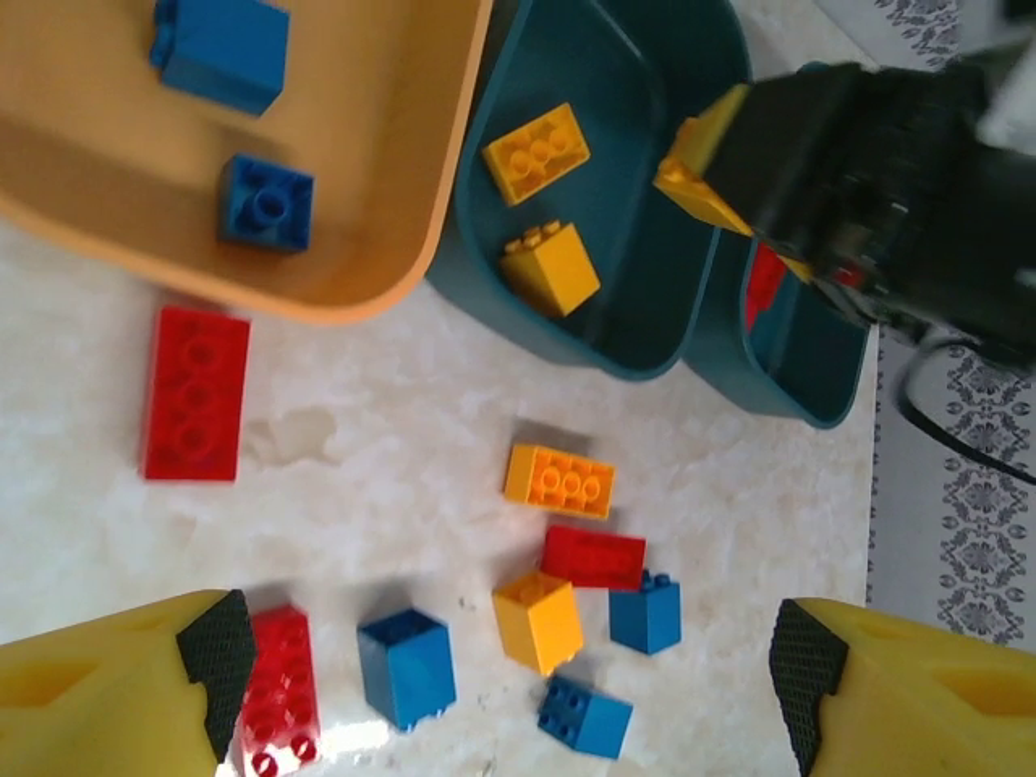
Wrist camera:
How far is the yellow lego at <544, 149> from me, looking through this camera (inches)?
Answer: 13.4 inches.
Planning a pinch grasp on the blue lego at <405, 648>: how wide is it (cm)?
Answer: Roughly 4.1 centimetres.
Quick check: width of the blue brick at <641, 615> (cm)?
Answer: roughly 4.4 centimetres
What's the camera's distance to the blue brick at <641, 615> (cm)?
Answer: Around 38.2 centimetres.
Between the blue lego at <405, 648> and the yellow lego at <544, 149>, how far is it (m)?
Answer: The distance is about 0.258 metres.
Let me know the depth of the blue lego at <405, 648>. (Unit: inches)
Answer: Approximately 11.0 inches.
